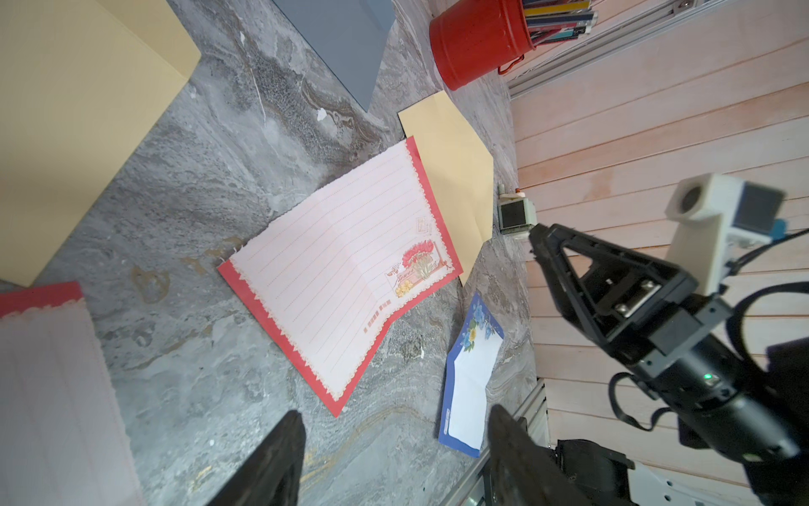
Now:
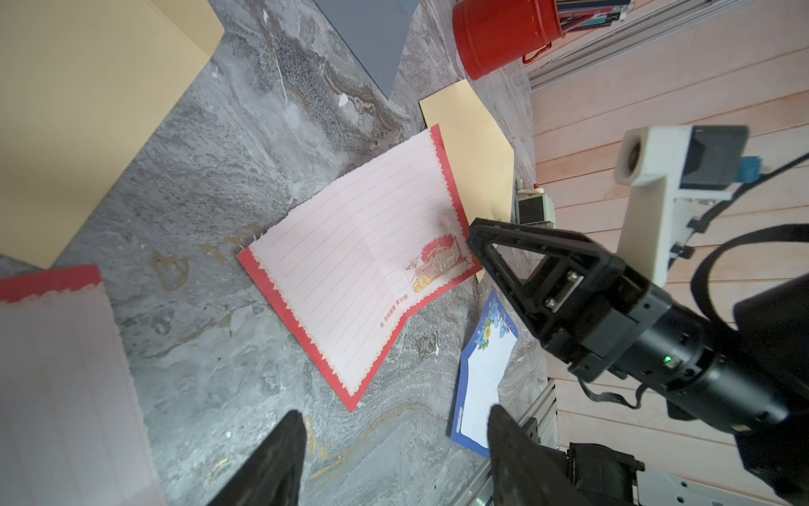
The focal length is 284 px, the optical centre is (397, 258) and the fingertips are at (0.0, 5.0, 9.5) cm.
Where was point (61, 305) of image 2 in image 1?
[42, 321]
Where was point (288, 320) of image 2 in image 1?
[270, 328]
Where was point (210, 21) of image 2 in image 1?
[187, 45]
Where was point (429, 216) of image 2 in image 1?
[408, 223]
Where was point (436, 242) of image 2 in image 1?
[416, 248]
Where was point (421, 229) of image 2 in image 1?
[402, 235]
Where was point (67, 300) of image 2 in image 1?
[48, 315]
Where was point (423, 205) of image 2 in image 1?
[402, 212]
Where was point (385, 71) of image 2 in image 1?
[363, 86]
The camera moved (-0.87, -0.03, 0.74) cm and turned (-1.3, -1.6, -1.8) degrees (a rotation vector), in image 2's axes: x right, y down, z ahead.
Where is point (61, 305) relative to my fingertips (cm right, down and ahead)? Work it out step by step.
In image 1: (42, 321)
Lens distortion: small
With the camera's turn undone = (42, 321) rotated by (1.3, 1.6, 1.8) degrees = (61, 302)
Parallax in y = 302 - 305 = -3 px, too small to triangulate
Estimated depth: about 9.7 cm
Right of the camera = (x - centre x) * depth / focal length = (61 - 397) * 9.7 / 284 = -11.5 cm
Down from the camera = (y - centre y) * depth / focal length = (305 - 258) * 9.7 / 284 = 1.6 cm
Offset = (right, down, depth) - fingertips = (-11.5, 1.6, 9.7) - (0.0, 5.0, 9.5) = (-11.5, -3.4, 0.2) cm
Between the fingers? no
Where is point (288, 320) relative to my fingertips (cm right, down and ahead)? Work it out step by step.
In image 1: (270, 328)
Lens distortion: small
With the camera's turn undone = (270, 328) rotated by (1.3, 1.6, 1.8) degrees = (278, 317)
Parallax in x = 278 - 288 = -10 px
Pixels from centre = 278 - 397 = -119 px
Depth = (focal length * move right - pixels from centre * move ahead) / parallax = (284 * (-0.87) - (-119) * 0.74) / (-10) = (-247.08 - (-88.06)) / (-10) = -159.02 / (-10) = 15.9 cm
Right of the camera: about -6.1 cm
Down from the camera: about 3.2 cm
Offset = (right, down, depth) - fingertips = (-6.1, 3.2, 15.9) - (0.0, 5.0, 9.5) = (-6.1, -1.8, 6.4) cm
Between the fingers? no
